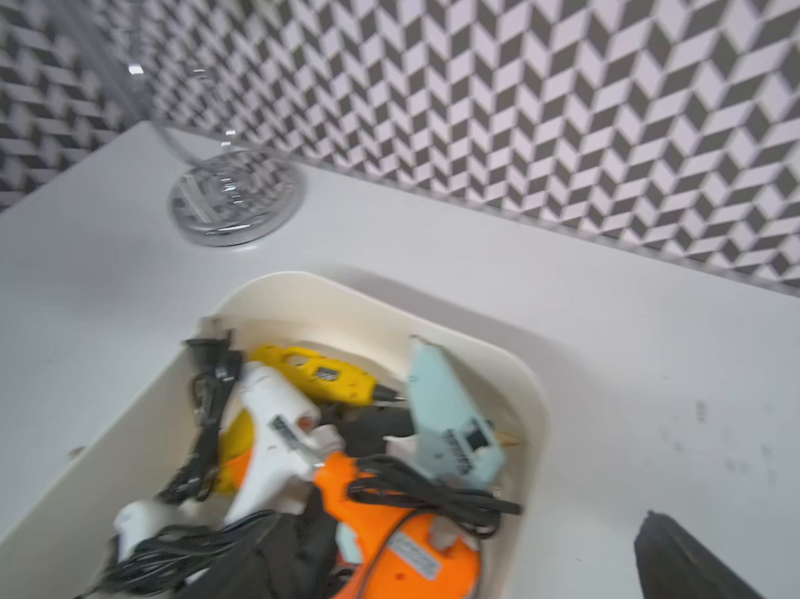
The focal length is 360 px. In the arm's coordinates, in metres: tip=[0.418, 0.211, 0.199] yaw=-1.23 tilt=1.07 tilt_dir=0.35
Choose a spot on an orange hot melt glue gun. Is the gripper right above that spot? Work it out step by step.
Orange hot melt glue gun: pixel (407, 558)
Where the gripper would land: (442, 553)
Error right in the picture: about -0.018 m
Error up in the picture: about -0.002 m
Picture right, in the arm's axes = (cos(yaw), sin(yaw)) = (cos(-1.23), sin(-1.23)) = (0.334, -0.942)
Picture up, in the arm's axes = (-sin(yaw), cos(yaw)) = (0.942, 0.334)
Move = error right * picture right + error up * picture up = -0.018 * (0.334, -0.942) + (-0.002) * (0.942, 0.334) = (-0.008, 0.016) m
Goal = tip + move = (0.418, 0.211) + (-0.008, 0.016) = (0.410, 0.227) m
Distance to move = sqrt((-0.008)^2 + 0.016^2) = 0.018 m
Lined up (within 0.02 m)? 0.018 < 0.02, so yes
